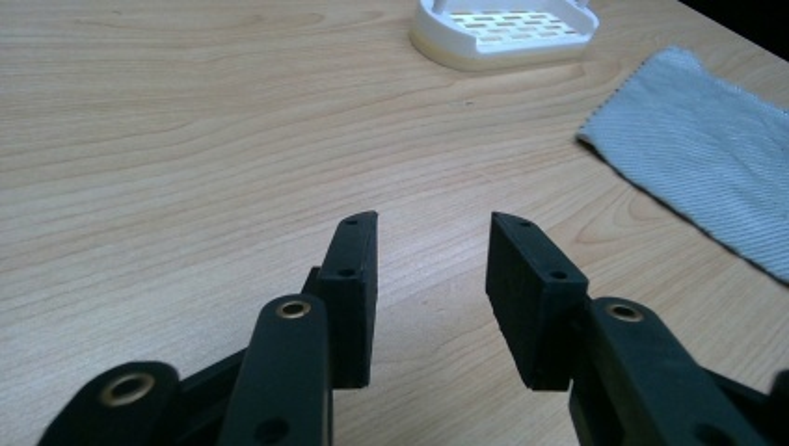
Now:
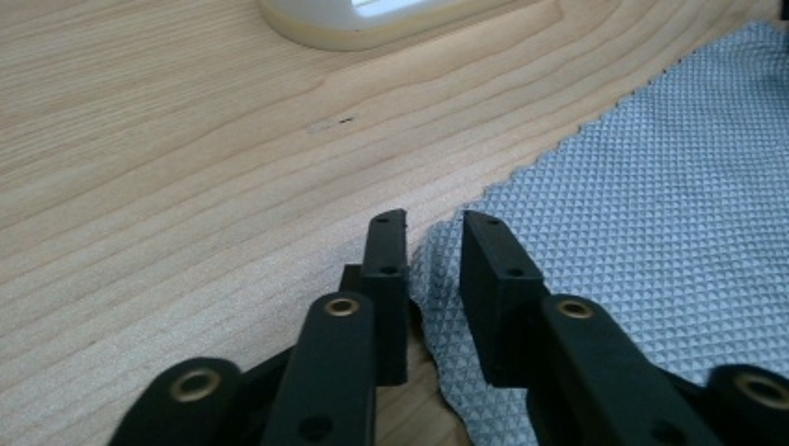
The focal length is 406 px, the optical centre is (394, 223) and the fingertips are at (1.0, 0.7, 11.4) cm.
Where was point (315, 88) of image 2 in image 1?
[449, 85]
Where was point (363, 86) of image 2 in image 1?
[476, 89]
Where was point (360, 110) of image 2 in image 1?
[476, 100]
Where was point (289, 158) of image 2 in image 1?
[442, 115]
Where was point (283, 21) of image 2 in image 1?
[430, 48]
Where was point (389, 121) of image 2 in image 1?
[493, 108]
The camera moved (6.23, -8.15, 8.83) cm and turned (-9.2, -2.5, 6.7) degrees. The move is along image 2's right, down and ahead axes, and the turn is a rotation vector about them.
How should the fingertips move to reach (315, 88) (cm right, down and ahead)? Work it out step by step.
Same point in image 1: (449, 85)
Lens distortion: small
Corrected for the turn = (449, 85) rotated by (9.2, 2.5, -6.7) degrees = (450, -1)
Disparity in x = 450 - 315 = 135 px
Pixels from centre = 450 - 394 = 56 px
Depth = (focal length * move right - pixels from centre * move ahead) / disparity = (406 * 6.23 - 56 * 8.83) / 135 = (2529.38 - 494.48) / 135 = 2034.9 / 135 = 15.1 cm
Right of the camera = (x - centre x) * depth / focal length = (315 - 394) * 15.1 / 406 = -2.9 cm
Down from the camera = (y - centre y) * depth / focal length = (88 - 223) * 15.1 / 406 = -5.0 cm
From the fingertips = (right, down, depth) - fingertips = (-2.9, -5.0, 15.1) - (1.0, 0.7, 11.4) = (-3.9, -5.7, 3.7) cm
Is that point where the fingertips would close? no
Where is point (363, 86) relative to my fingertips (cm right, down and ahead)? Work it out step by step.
Same point in image 1: (476, 89)
Lens distortion: small
Corrected for the turn = (476, 89) rotated by (9.2, 2.5, -6.7) degrees = (480, 0)
Disparity in x = 480 - 363 = 117 px
Pixels from centre = 480 - 394 = 86 px
Depth = (focal length * move right - pixels from centre * move ahead) / disparity = (406 * 6.23 - 86 * 8.83) / 117 = (2529.38 - 759.38) / 117 = 1770 / 117 = 15.1 cm
Right of the camera = (x - centre x) * depth / focal length = (363 - 394) * 15.1 / 406 = -1.2 cm
Down from the camera = (y - centre y) * depth / focal length = (86 - 223) * 15.1 / 406 = -5.1 cm
From the fingertips = (right, down, depth) - fingertips = (-1.2, -5.1, 15.1) - (1.0, 0.7, 11.4) = (-2.2, -5.8, 3.7) cm
Is that point where the fingertips would close? no
